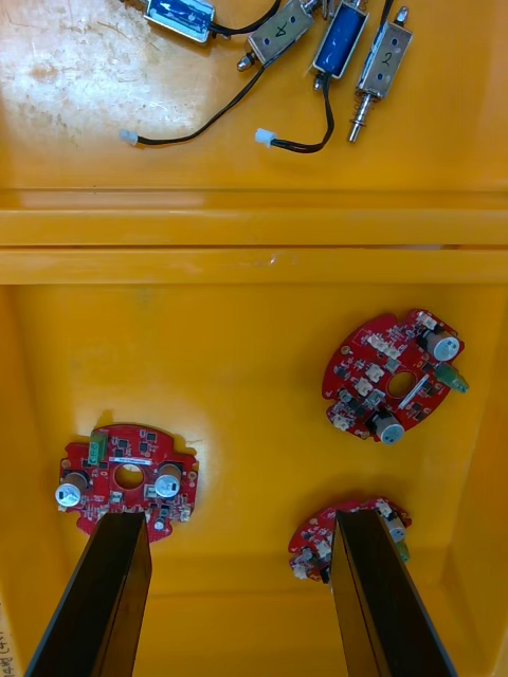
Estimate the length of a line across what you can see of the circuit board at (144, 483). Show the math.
Actual size ≈ 9.1 cm
Endpoints: (60, 472), (195, 490)
Size in pixels = sqrt((195 - 60)^2 + (490 - 472)^2) = 136 px
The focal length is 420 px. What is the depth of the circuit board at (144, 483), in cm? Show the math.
Distance from the camera = focal length * actual size / size in pixels = 420 * 9.1 / 136 = 28.1 cm
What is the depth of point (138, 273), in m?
0.18
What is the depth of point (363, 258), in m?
0.18
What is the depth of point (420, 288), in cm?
24.9
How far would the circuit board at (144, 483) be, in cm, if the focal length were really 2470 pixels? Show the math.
Distance from the camera = focal length * actual size / size in pixels = 2470 * 9.1 / 136 = 165.3 cm
